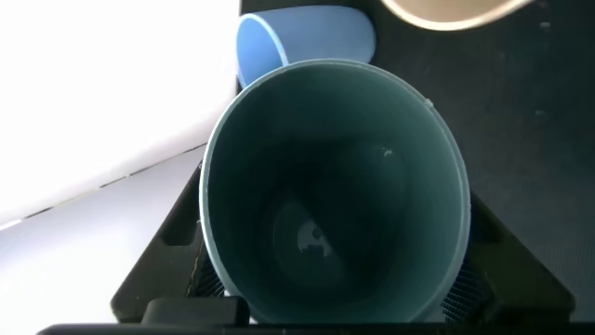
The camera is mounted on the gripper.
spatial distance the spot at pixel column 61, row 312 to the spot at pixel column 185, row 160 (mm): 326
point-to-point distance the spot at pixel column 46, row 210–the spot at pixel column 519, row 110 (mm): 697
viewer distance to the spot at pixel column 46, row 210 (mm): 541
